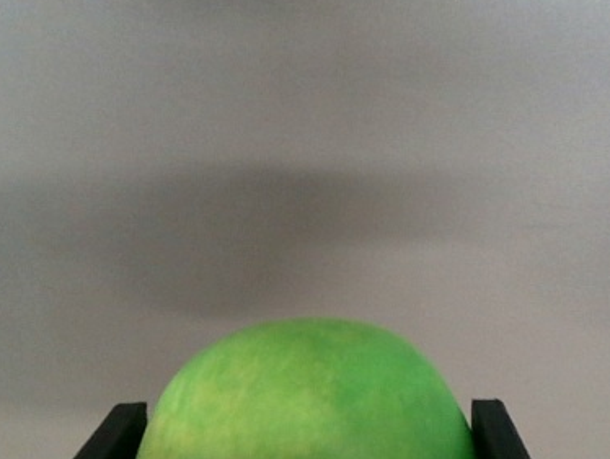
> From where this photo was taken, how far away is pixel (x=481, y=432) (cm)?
13.6 centimeters
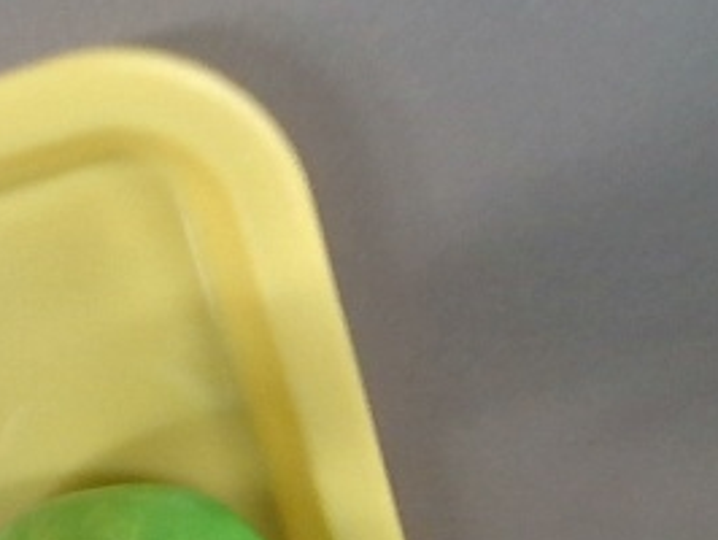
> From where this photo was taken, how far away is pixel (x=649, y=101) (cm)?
23.5 centimeters
